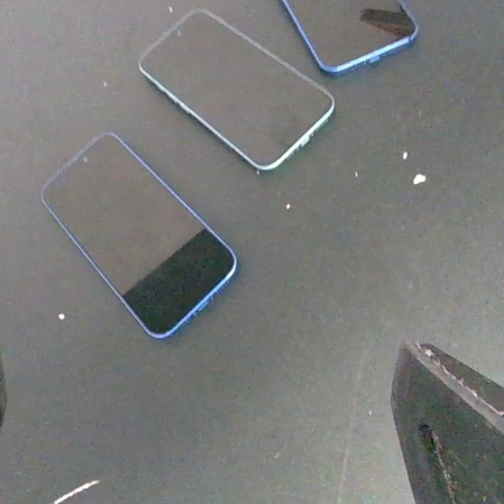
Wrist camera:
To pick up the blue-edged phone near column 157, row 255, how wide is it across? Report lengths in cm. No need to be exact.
7
